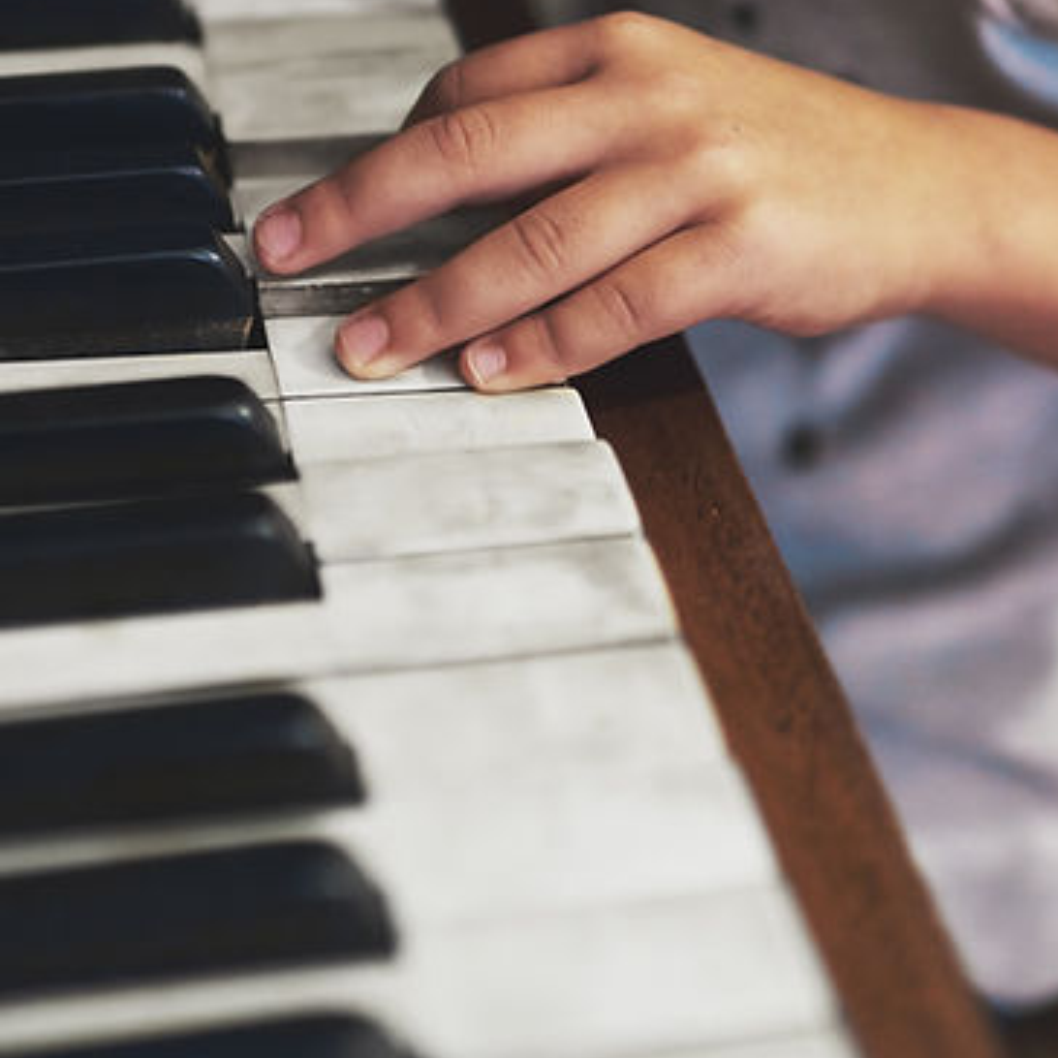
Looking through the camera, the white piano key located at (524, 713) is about 37.7 cm away.
